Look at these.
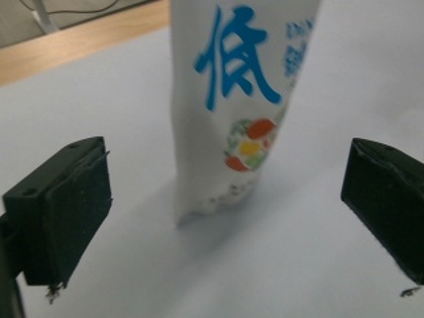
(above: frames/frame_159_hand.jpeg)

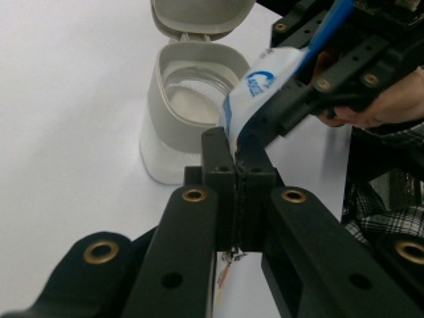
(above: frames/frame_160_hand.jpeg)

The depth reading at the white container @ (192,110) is 23.6 centimetres.
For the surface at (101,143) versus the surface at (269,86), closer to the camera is the surface at (269,86).
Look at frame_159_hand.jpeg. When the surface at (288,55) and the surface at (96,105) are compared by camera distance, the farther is the surface at (96,105).
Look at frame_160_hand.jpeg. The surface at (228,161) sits 9.4 centimetres from the camera.
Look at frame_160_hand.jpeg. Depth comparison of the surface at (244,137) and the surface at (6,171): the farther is the surface at (6,171).
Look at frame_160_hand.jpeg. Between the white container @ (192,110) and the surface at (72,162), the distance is 11.6 centimetres.
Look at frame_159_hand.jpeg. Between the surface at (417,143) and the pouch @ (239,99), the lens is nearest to the pouch @ (239,99).
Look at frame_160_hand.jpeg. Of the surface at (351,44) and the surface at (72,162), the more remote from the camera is the surface at (72,162).
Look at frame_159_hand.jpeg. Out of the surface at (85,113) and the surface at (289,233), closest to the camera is the surface at (289,233).
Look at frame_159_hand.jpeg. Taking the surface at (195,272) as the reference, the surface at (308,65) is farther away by 13.1 centimetres.
